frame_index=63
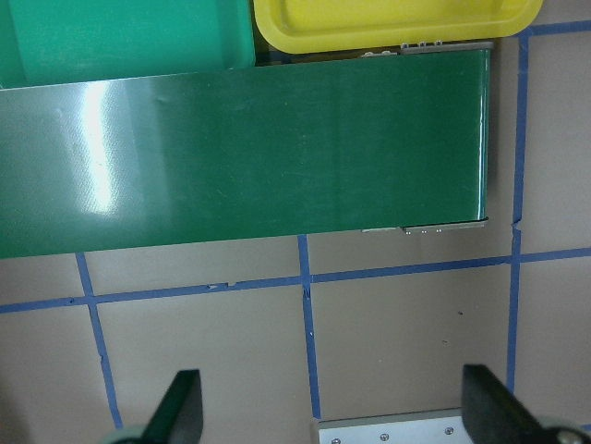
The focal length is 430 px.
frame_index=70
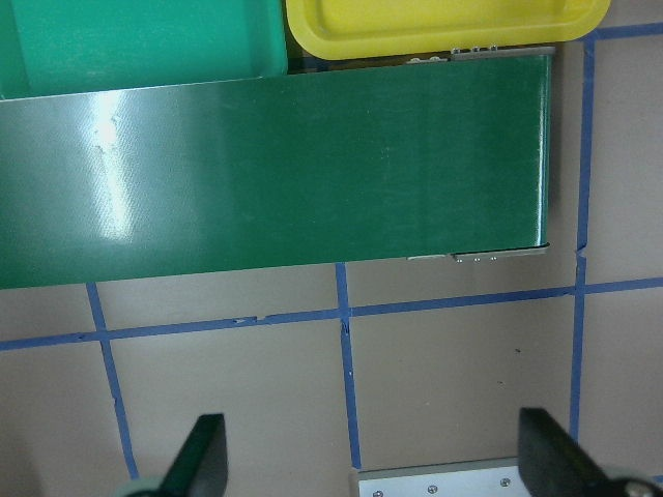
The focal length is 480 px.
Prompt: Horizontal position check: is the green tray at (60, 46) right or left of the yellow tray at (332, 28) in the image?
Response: left

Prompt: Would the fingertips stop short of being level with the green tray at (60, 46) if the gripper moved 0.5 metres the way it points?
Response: No

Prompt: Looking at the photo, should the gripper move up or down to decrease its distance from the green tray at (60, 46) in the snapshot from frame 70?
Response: up

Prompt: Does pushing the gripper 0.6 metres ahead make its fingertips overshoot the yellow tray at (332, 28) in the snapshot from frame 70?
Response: Yes

